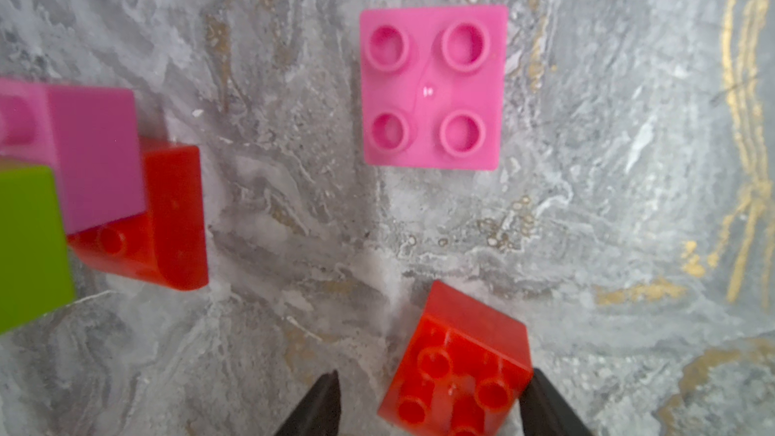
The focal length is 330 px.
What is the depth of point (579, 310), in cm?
9.6
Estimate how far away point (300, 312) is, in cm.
11.5
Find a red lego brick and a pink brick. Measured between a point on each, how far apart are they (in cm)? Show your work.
Red lego brick: at (463, 373), depth ≈ 8.5 cm
Pink brick: at (430, 51), depth ≈ 6.9 cm
Offset across the image ≈ 7.1 cm
Depth offset = 8.5 - 6.9 = 1.6 cm
Straight-line distance = √(offset across the image² + depth offset²) = √(7.1² + 1.6²) = 7.3 cm
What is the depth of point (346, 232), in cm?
10.4
